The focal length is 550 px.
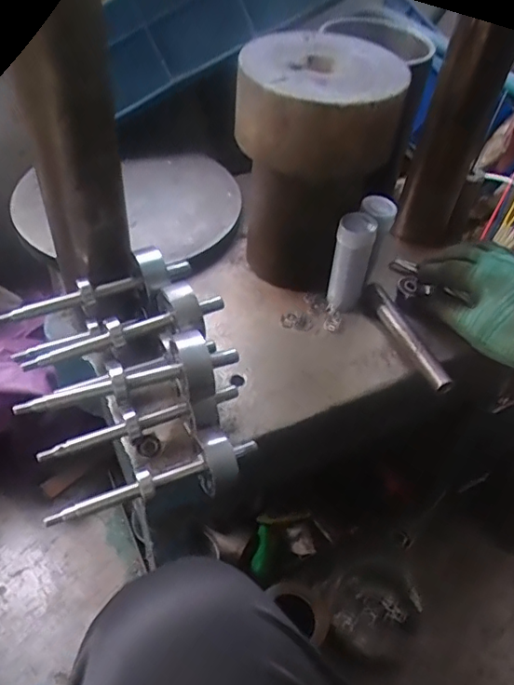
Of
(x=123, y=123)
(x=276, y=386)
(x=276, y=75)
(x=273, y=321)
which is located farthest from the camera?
(x=123, y=123)

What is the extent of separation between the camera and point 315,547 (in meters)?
0.839

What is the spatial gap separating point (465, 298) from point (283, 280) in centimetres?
18.9

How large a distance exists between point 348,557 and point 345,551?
0.42 inches

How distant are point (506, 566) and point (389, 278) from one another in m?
0.526

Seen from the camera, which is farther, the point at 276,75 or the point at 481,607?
the point at 481,607

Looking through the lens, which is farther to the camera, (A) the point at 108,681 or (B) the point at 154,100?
(B) the point at 154,100

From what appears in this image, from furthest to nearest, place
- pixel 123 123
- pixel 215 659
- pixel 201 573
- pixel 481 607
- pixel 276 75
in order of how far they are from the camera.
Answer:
pixel 481 607, pixel 123 123, pixel 276 75, pixel 201 573, pixel 215 659

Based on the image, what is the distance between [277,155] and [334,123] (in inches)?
2.29

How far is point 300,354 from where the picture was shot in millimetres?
536

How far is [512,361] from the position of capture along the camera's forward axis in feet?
1.689

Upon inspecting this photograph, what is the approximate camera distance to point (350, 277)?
1.804 ft

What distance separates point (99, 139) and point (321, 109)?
17.3cm

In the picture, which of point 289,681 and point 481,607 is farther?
point 481,607

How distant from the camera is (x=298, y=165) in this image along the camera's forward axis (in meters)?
0.474

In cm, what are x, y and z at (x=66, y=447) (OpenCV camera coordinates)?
(-14.6, 8.0, 42.3)

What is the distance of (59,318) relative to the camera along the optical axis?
543mm

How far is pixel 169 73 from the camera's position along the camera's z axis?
0.693m

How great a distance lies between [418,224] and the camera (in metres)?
0.677

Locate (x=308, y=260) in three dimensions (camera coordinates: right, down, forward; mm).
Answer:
(53, -84, 563)

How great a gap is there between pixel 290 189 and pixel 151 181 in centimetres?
26.1

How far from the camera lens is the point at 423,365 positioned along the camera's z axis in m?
0.526

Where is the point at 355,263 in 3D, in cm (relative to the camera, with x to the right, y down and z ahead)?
(9.5, -7.6, 53.3)
